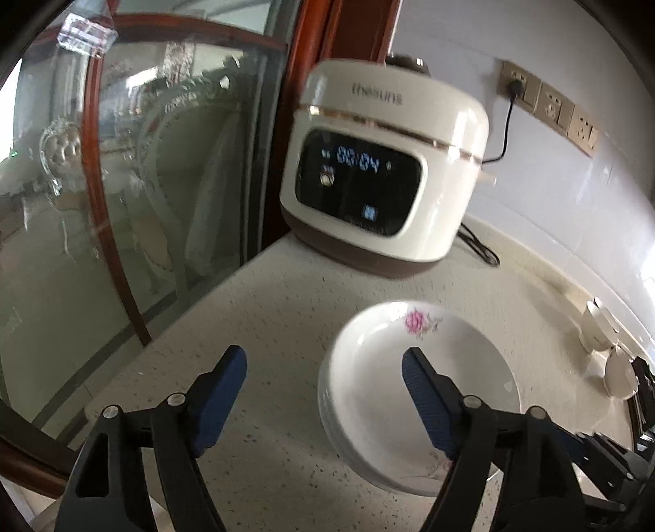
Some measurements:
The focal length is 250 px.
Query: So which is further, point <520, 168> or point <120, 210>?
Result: point <520, 168>
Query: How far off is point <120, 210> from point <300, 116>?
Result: 275 millimetres
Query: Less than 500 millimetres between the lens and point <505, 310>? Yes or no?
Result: yes
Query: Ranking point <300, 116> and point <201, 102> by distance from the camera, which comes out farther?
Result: point <201, 102>
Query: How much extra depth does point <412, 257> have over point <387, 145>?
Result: 61 millimetres
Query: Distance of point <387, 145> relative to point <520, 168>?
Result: 389 millimetres
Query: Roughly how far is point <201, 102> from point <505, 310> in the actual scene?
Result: 552 millimetres
